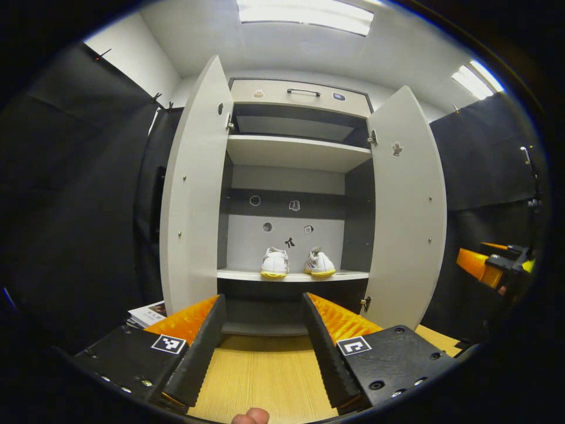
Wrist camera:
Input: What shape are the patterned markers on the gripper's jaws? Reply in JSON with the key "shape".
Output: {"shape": "square"}
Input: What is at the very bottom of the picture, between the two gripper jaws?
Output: The tips of someone's fingers
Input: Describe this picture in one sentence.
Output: A robot gripper with black and orange jaws faces an open white cabinet that has a pair of white and yellow shoes on one of its shelves, with black curtains on both sides.
Input: Pick the farther one: the shoe cabinet at (296, 150) or the spot at (388, 285).
Output: The shoe cabinet at (296, 150).
